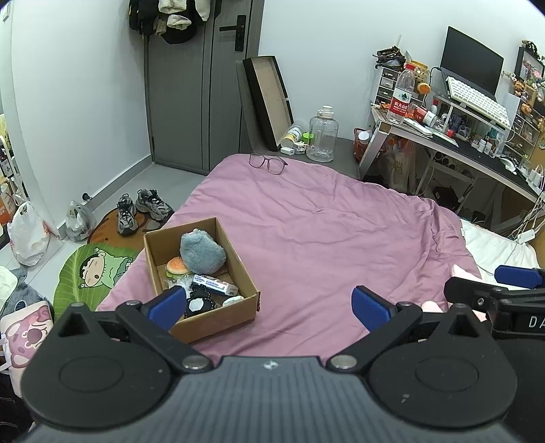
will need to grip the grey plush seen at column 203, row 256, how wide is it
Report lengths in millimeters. 95 mm
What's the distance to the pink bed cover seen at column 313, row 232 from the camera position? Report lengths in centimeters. 63.2 cm
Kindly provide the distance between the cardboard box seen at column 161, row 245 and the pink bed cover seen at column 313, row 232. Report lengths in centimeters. 36.1 cm
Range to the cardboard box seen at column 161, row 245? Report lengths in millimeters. 477 mm
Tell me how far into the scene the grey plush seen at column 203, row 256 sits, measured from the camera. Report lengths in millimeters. 456 mm
